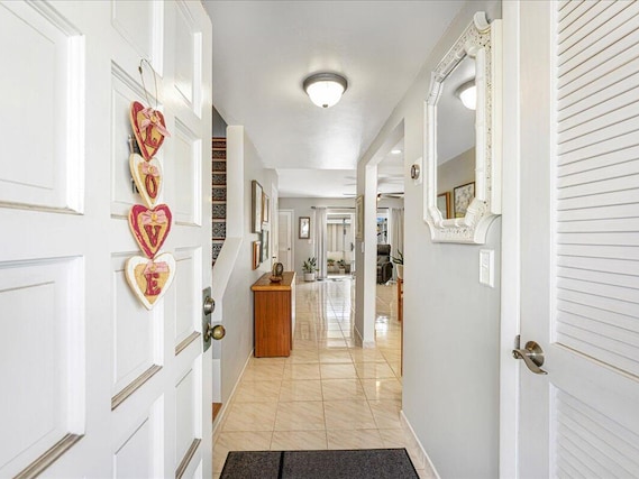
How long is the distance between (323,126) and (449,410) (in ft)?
7.74

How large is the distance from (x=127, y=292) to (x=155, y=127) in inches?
13.3

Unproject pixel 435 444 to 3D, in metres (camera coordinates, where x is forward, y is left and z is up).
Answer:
(1.67, -0.59, -1.05)

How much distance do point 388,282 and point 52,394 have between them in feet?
29.9

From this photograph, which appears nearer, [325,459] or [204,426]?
[204,426]

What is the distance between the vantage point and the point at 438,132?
160 centimetres

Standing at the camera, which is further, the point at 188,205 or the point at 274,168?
the point at 274,168

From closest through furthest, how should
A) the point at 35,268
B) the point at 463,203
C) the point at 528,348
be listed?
1. the point at 35,268
2. the point at 528,348
3. the point at 463,203

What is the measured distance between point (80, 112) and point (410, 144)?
1.87 m

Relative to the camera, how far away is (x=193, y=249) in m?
0.97

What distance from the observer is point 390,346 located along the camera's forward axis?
3865 millimetres

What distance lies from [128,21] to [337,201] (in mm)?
9033

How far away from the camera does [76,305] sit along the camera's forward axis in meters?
0.49

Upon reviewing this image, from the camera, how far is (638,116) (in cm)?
63

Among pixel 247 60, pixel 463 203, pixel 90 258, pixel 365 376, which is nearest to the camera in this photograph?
pixel 90 258

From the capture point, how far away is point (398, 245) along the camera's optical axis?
370 inches

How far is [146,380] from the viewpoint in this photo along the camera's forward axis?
685mm

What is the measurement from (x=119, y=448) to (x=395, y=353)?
3354 mm

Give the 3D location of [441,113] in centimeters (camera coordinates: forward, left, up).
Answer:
(157, -59, 61)

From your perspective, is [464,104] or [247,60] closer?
[464,104]

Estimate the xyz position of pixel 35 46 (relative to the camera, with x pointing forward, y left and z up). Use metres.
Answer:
(0.42, 0.37, 0.25)

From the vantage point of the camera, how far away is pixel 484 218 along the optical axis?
117 cm

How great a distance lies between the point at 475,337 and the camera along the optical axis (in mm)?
1291
